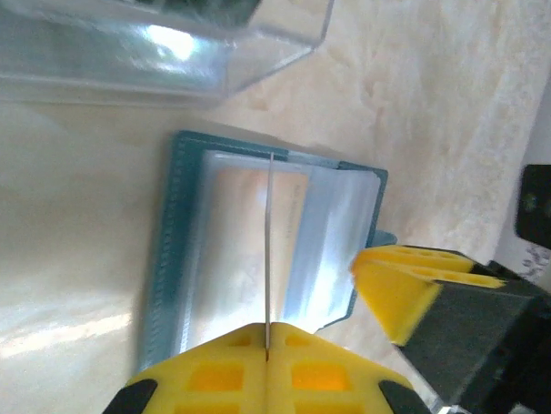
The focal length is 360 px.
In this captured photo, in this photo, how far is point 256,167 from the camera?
0.459 ft

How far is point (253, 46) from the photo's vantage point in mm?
137

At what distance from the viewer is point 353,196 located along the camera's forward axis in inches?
7.97

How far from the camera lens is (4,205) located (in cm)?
9.0

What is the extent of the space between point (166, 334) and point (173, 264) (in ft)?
0.089

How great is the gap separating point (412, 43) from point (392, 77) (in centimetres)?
3.0

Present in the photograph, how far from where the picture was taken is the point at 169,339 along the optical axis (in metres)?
0.131

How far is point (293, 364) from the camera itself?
2.75 inches

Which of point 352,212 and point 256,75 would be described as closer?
point 256,75

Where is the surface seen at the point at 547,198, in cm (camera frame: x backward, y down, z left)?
(-18.1, -0.4, -13.6)

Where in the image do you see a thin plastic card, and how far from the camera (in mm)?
(238,236), 141 mm

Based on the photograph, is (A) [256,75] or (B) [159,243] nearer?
(B) [159,243]

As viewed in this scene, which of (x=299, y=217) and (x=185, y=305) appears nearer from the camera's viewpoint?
(x=185, y=305)

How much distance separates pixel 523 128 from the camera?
0.539m

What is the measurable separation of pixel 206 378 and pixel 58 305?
63mm

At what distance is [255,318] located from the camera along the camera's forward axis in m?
0.163

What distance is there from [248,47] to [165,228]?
7.4cm

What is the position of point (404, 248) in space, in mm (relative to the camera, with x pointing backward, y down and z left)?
(-207, 24, -74)
